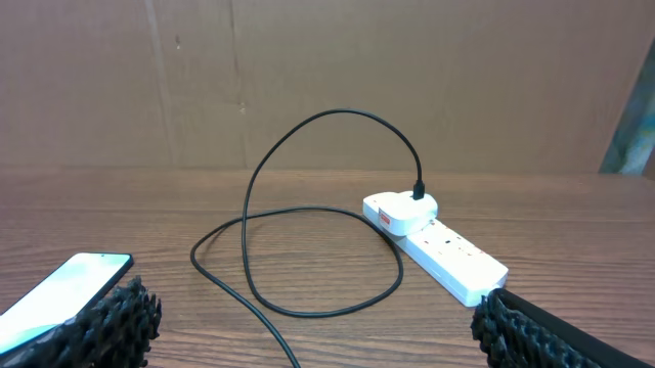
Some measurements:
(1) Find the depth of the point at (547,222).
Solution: 0.465 metres.
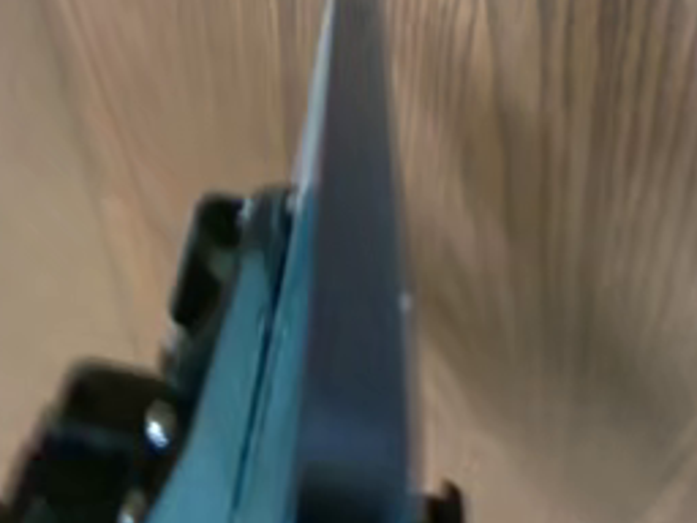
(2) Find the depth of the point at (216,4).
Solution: 0.380 metres.
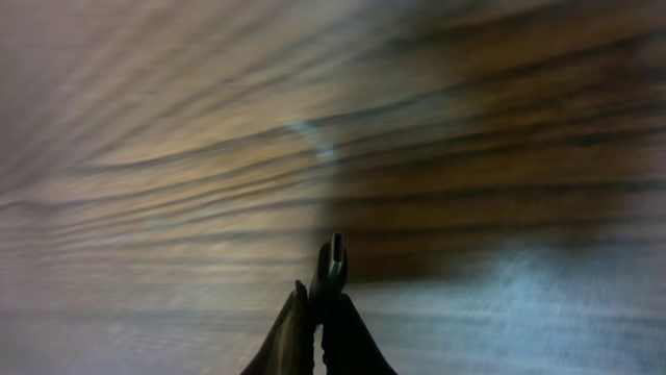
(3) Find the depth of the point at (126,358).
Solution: 0.191 metres.
